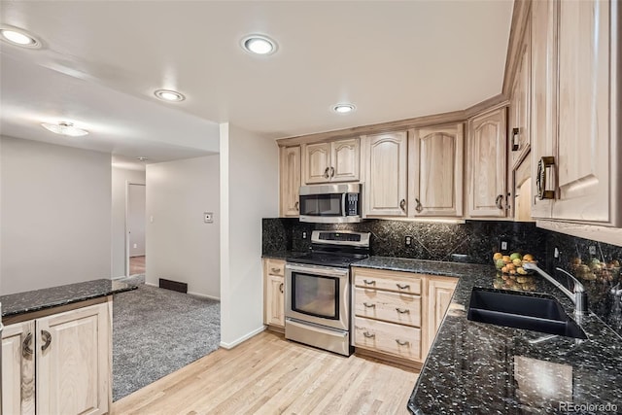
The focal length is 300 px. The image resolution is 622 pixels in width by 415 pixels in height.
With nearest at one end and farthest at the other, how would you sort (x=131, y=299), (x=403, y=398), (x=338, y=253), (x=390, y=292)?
1. (x=403, y=398)
2. (x=390, y=292)
3. (x=338, y=253)
4. (x=131, y=299)

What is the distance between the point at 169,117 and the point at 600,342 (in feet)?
11.0

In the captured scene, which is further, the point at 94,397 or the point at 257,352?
the point at 257,352

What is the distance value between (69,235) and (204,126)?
3.03 m

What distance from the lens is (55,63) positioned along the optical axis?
5.82ft

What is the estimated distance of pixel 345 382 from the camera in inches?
98.0

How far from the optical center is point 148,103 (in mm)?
2537

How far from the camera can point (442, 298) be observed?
253 cm

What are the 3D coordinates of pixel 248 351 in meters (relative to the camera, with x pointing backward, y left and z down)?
(-3.03, 0.64, 1.46)

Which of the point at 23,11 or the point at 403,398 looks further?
the point at 403,398

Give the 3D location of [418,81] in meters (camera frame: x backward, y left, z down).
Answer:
(-2.03, -0.73, -0.86)

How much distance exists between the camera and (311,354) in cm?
299

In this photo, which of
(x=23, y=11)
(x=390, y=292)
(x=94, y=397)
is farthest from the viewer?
(x=390, y=292)

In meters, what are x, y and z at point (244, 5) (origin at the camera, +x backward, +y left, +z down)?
(-1.26, 0.28, -0.86)

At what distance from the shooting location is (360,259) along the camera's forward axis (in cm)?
315

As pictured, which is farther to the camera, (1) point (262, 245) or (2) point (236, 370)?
(1) point (262, 245)

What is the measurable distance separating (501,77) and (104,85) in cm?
269

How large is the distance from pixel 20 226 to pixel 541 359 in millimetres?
5555

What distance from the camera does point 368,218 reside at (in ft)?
10.3

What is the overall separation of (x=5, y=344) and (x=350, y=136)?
301 cm

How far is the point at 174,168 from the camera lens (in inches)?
213

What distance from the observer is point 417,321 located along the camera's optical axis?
264 centimetres

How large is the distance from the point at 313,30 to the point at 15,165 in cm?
471
